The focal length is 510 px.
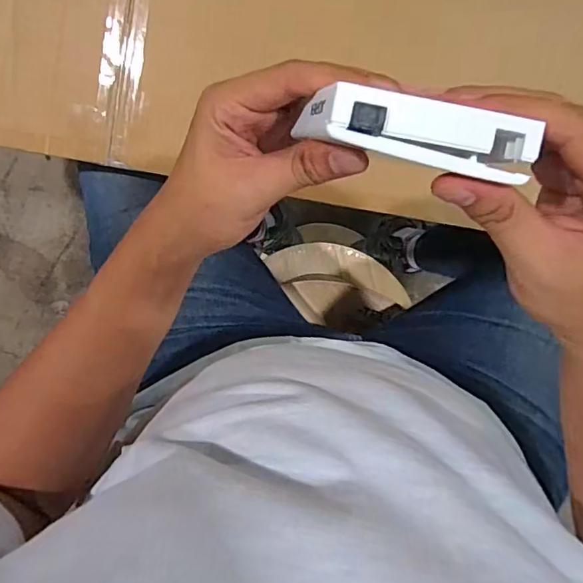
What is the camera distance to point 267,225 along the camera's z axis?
1070 mm

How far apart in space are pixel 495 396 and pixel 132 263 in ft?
1.211

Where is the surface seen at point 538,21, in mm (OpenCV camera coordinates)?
(246, -274, 510)

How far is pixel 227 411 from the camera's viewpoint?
34.3cm

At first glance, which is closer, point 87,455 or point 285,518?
point 285,518

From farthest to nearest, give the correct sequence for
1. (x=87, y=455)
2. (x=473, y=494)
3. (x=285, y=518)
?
1. (x=87, y=455)
2. (x=473, y=494)
3. (x=285, y=518)

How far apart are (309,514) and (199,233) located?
146 millimetres

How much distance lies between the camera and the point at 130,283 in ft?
0.998

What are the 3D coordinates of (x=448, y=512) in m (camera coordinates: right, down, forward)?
(0.074, 0.104, 0.279)

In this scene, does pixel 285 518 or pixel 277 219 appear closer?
pixel 285 518

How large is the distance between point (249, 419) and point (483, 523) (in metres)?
0.133

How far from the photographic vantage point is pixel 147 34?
503 mm

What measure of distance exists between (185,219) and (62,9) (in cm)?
40.2

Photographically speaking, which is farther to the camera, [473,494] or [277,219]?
[277,219]

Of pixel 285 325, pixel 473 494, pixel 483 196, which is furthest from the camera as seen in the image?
pixel 285 325

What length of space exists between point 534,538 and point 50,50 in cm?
58.6

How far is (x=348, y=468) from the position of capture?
0.297m

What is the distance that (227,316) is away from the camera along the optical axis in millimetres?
532

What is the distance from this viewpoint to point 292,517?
25.1 cm

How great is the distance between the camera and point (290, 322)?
22.69 inches

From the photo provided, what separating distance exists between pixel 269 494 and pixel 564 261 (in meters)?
0.171

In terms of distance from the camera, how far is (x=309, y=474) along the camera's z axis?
293 mm

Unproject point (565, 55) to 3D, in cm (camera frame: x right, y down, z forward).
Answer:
(27.1, -23.9, 51.5)
